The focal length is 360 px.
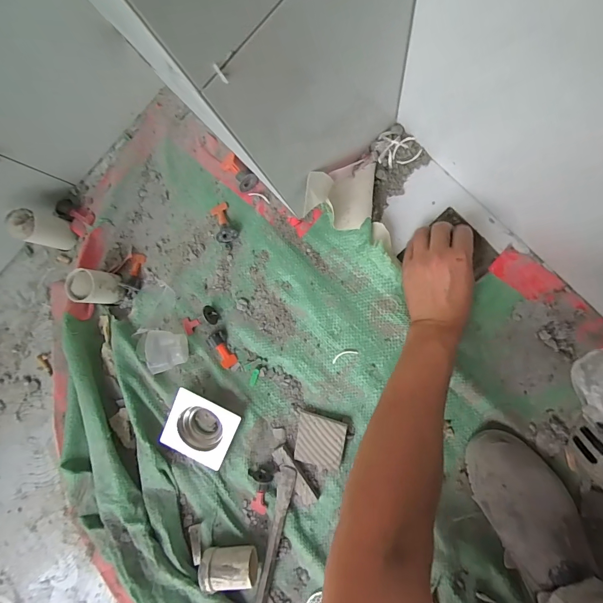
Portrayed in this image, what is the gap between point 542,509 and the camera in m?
0.429

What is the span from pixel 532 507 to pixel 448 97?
52.9cm

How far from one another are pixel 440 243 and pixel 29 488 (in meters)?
0.803

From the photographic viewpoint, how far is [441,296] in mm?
438

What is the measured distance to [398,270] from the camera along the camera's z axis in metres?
0.493

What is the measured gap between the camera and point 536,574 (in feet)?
1.343

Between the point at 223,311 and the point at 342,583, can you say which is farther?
the point at 223,311

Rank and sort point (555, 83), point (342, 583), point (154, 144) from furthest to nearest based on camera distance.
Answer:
point (154, 144) > point (555, 83) > point (342, 583)

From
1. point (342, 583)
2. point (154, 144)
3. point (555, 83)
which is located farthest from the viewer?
point (154, 144)

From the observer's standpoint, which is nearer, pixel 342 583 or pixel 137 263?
pixel 342 583

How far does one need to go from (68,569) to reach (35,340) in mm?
395

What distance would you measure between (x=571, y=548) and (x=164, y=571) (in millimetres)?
537

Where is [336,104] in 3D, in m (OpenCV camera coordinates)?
(0.050, -0.283, 0.518)

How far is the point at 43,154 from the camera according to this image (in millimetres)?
548

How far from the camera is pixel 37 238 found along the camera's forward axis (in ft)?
1.838

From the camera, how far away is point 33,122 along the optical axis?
0.519 metres

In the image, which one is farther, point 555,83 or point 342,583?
point 555,83

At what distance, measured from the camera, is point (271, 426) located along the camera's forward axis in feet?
1.779

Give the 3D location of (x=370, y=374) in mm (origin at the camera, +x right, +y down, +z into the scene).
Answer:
(97, 103, 510)

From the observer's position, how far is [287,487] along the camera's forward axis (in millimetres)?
521

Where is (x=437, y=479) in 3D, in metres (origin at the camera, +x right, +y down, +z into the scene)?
(0.127, 0.167, 0.337)

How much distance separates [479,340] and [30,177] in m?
0.702

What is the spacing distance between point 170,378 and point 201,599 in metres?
0.328
